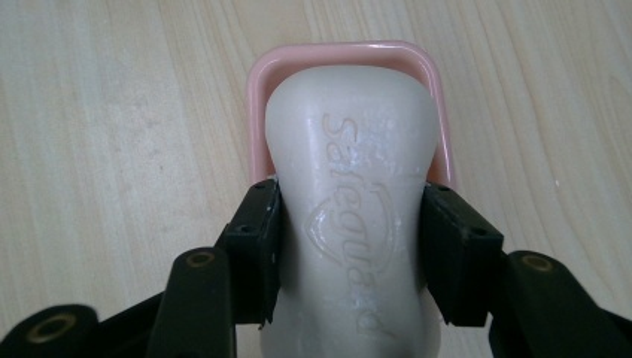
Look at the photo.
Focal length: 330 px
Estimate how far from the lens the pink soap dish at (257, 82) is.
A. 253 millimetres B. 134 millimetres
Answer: B.
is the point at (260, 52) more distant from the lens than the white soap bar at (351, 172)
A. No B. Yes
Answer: B.
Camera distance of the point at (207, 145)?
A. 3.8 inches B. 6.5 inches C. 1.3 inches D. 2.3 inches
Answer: B.
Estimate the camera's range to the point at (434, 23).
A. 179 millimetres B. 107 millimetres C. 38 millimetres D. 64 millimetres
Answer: A.
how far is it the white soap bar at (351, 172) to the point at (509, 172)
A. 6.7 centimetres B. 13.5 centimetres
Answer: B.
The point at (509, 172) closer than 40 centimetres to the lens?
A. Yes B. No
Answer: A.
